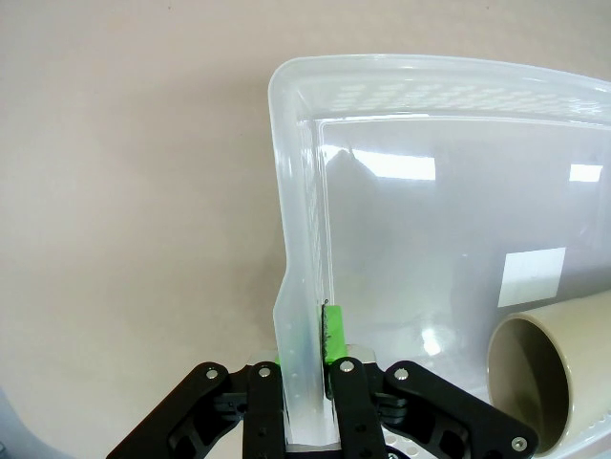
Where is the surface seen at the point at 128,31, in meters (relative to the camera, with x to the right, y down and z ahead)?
(-0.106, -0.122, 0.163)

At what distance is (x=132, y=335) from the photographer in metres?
0.229

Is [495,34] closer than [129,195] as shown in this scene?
Yes

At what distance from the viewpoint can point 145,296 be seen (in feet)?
0.712

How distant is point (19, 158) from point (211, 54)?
17.2 centimetres

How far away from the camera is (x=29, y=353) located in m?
0.256

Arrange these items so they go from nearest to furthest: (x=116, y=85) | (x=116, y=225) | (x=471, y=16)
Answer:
(x=471, y=16) → (x=116, y=85) → (x=116, y=225)

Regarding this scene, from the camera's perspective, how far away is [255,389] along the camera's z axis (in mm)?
97

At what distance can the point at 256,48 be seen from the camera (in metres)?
0.164

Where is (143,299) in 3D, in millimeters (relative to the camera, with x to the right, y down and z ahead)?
(-111, 45, 218)

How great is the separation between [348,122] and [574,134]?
14.4 cm

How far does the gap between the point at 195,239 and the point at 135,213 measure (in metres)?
0.044

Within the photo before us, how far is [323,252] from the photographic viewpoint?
188 millimetres

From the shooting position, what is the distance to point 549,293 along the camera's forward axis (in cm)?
19.1

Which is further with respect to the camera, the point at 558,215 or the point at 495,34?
the point at 558,215

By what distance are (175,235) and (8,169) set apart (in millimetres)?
164

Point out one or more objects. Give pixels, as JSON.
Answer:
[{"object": "basket", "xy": [401, 70]}]

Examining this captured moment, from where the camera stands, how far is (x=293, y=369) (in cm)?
10.9
